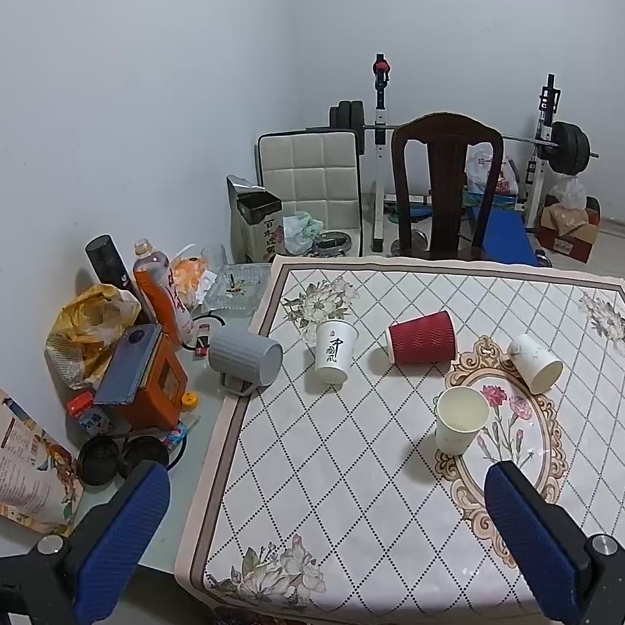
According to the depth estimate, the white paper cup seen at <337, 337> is 621 mm from the camera.
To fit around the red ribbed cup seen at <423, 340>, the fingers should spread 72 mm.
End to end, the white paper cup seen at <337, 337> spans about 105 mm.
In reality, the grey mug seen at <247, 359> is 122 mm wide.
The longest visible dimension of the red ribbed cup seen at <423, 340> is 109 mm.
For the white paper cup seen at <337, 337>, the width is 62 mm.
